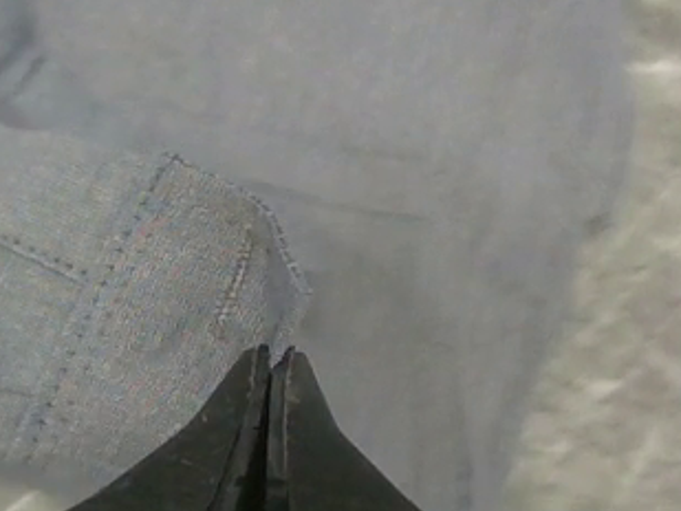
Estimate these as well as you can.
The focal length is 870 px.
The point at 380,397 — depth, in centimeters? A rough figure will do. Number only. 26
What's the distance to the point at 60,157 from the camera position, in centimeters? A rough figure will do. Number only. 20
Let me know whether the point at 150,353 is farther from the camera than 10 cm. Return a boolean. True
Camera-to-point at 135,349 range, in centimeters? A rough figure will do. Number only. 19
